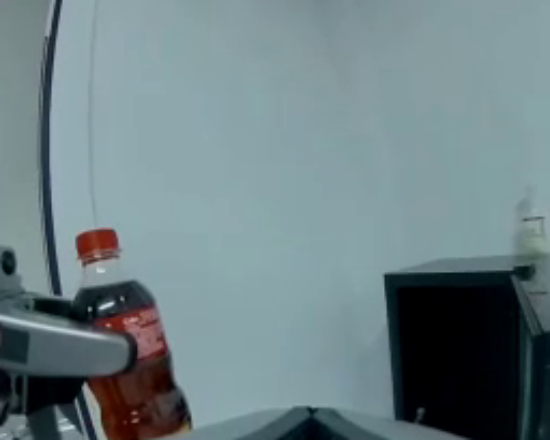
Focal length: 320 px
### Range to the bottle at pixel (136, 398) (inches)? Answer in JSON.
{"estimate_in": 7.3}

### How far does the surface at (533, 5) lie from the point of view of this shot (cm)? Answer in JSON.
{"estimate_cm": 72.5}

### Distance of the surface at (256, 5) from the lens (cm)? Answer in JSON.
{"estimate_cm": 115.6}

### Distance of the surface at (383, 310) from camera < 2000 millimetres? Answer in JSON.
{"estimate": true}

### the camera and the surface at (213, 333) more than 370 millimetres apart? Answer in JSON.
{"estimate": true}

